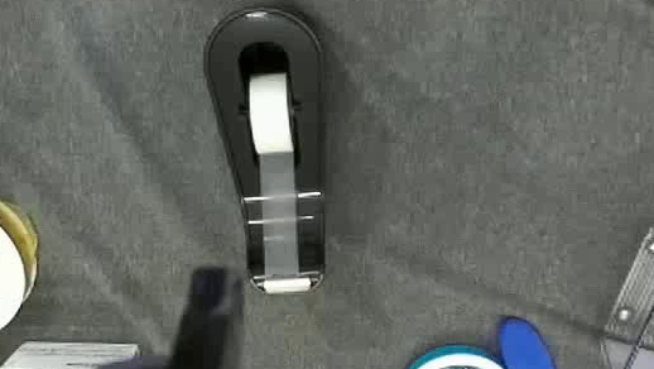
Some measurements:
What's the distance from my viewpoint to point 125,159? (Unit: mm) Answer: 562 millimetres
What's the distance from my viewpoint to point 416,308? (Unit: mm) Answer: 594 millimetres
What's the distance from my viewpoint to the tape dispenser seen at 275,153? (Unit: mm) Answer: 511 millimetres
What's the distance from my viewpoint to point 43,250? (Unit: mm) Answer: 585 millimetres
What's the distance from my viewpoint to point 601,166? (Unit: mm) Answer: 564 millimetres
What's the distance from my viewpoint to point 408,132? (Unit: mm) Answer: 555 millimetres
